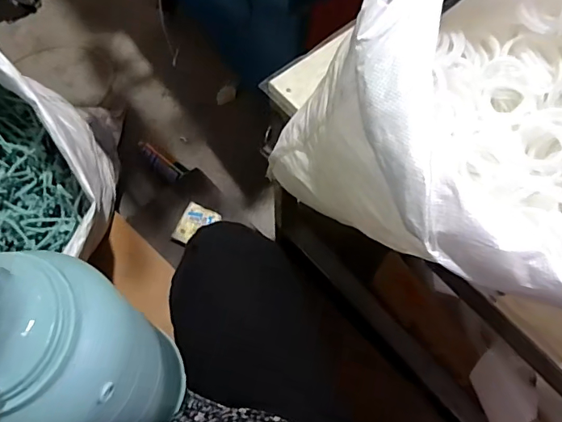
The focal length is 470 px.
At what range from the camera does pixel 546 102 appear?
1.608ft

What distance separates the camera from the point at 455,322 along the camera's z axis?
0.844m

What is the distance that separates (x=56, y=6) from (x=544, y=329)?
66.86 inches

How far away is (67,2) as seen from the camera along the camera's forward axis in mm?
1702

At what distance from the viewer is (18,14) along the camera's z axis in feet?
5.027

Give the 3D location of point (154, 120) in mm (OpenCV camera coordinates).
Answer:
(-375, -263, 1384)

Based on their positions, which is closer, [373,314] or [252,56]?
[373,314]

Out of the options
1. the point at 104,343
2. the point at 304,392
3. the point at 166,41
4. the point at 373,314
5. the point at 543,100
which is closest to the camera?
the point at 104,343

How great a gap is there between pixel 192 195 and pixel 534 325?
0.768m

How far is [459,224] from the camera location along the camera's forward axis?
37.6cm

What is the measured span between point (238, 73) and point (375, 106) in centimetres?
103.8

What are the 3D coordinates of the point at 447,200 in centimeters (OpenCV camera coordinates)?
(13.3, -0.8, 37.8)

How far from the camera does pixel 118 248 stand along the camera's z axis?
102.2 centimetres

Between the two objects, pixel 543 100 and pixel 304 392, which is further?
pixel 304 392

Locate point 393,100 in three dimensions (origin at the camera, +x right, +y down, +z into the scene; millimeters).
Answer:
(93, -91, 396)

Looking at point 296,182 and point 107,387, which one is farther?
point 296,182

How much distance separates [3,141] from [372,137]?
0.756m

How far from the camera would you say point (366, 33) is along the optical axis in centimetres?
41.2

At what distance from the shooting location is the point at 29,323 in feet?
0.914

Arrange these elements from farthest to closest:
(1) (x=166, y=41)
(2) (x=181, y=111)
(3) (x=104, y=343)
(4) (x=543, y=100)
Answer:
1. (2) (x=181, y=111)
2. (1) (x=166, y=41)
3. (4) (x=543, y=100)
4. (3) (x=104, y=343)

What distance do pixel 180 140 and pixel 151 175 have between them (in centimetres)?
13.1

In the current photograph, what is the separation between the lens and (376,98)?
0.404 m

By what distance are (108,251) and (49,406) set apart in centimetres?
77.5
